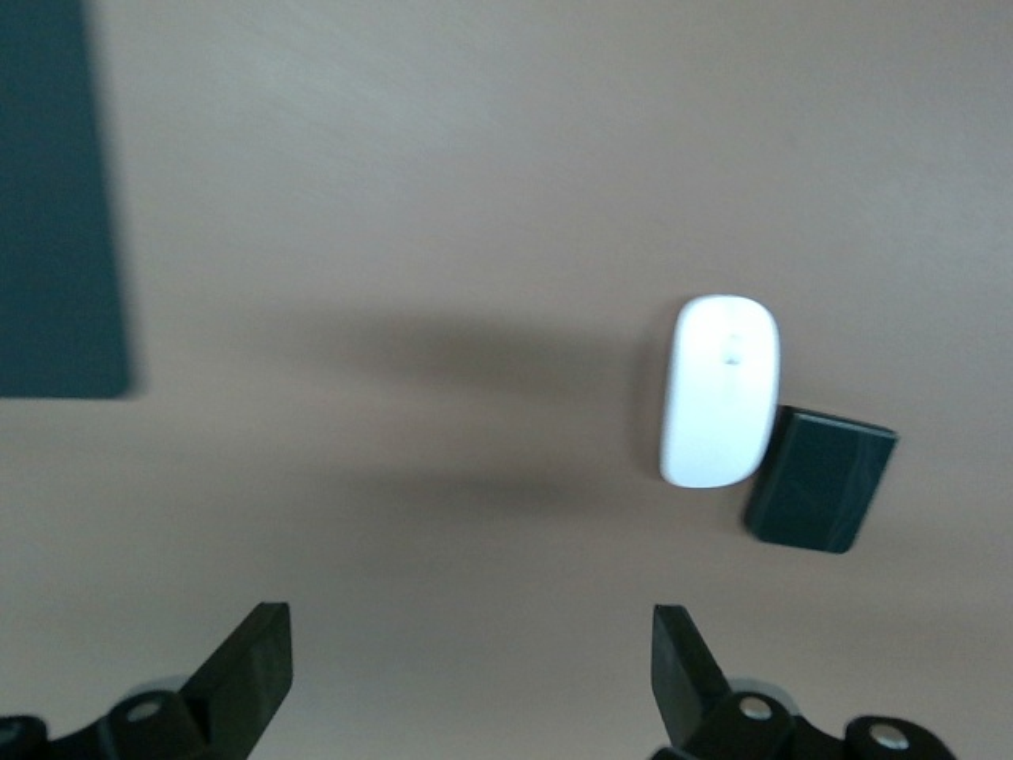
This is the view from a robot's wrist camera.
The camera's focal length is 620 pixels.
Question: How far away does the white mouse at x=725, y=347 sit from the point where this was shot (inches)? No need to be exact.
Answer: The white mouse at x=725, y=347 appears at a camera distance of 13 in.

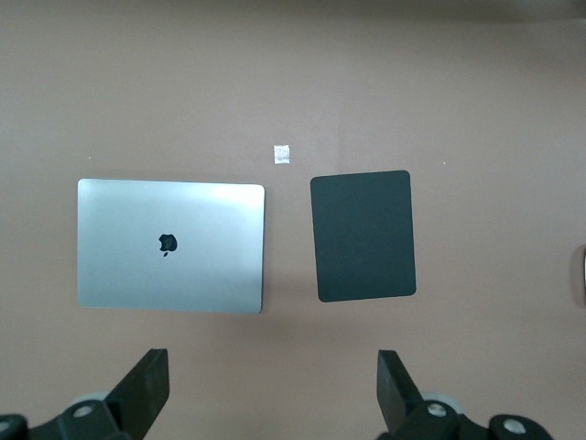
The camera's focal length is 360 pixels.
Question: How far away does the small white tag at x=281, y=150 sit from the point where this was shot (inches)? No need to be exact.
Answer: The small white tag at x=281, y=150 appears at a camera distance of 23 in.

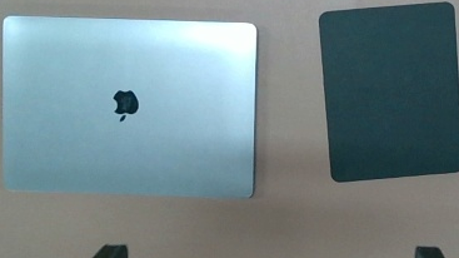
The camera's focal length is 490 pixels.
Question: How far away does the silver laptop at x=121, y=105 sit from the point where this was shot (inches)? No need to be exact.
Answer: The silver laptop at x=121, y=105 appears at a camera distance of 23 in.

